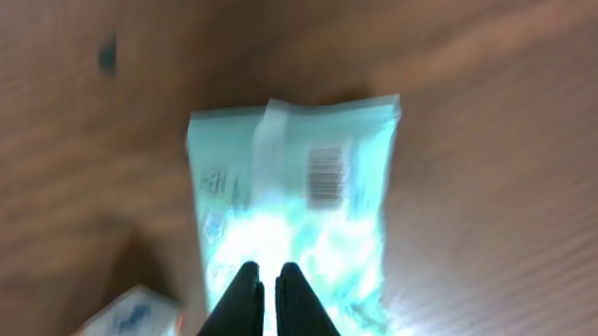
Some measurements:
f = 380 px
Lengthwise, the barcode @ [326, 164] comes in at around 23 millimetres.
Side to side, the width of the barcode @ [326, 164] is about 13 millimetres.
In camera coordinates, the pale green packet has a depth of 141 millimetres.
